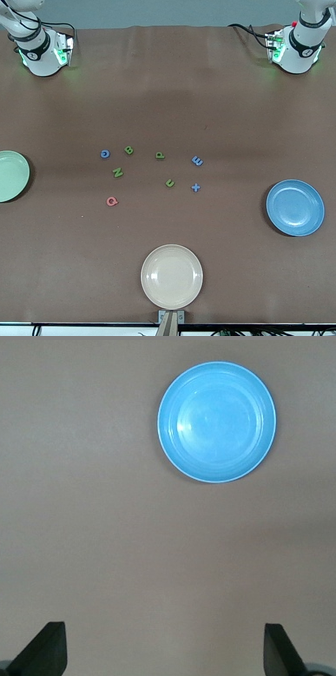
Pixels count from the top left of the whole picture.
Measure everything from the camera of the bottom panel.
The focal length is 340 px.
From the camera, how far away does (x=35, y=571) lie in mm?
673

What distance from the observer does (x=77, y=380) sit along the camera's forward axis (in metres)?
0.601

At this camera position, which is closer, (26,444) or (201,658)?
(26,444)

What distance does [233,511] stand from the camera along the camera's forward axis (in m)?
0.613

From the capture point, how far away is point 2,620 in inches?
27.52

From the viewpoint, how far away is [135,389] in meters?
0.594

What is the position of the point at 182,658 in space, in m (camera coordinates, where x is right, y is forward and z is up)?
(0.029, 0.677, -0.309)

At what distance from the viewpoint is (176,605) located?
25.87 inches

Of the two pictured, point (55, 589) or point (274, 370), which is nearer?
point (274, 370)

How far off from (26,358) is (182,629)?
1.893 ft

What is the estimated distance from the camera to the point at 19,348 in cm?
60.1

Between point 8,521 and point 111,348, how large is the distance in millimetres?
372

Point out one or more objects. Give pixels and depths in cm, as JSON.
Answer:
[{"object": "blue plate", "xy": [216, 421], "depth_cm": 58.1}]

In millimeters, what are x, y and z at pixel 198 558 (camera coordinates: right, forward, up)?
(58, 636, -96)

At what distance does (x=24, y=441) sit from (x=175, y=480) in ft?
0.930

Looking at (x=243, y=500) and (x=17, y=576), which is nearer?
(x=243, y=500)

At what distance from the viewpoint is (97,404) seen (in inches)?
23.79

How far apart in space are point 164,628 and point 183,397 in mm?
441
